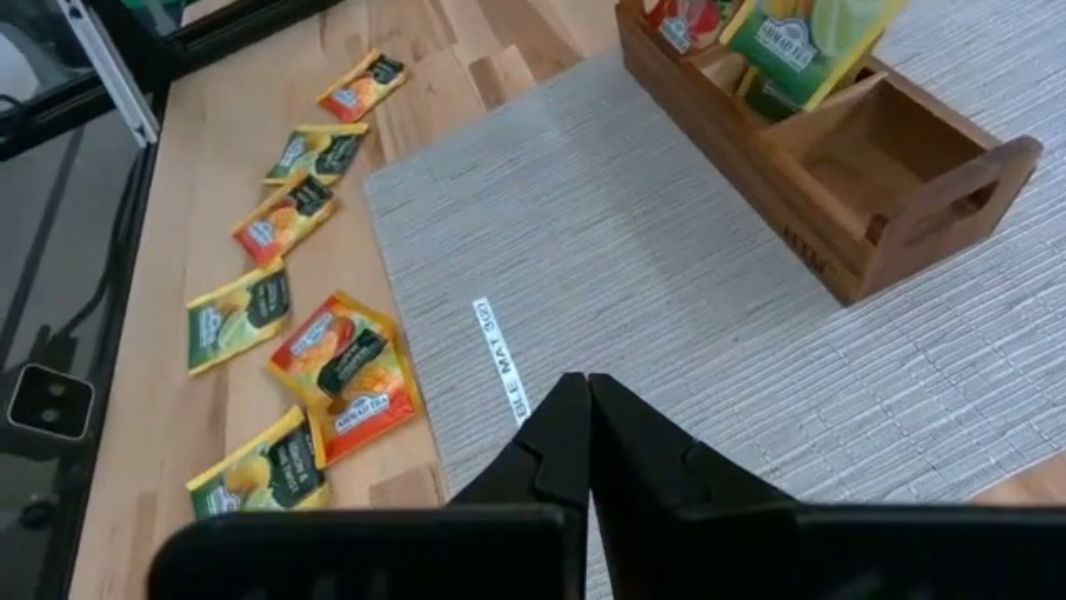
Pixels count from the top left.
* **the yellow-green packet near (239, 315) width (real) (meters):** 0.077
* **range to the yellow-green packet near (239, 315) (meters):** 0.370
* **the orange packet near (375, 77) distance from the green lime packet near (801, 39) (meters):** 0.358
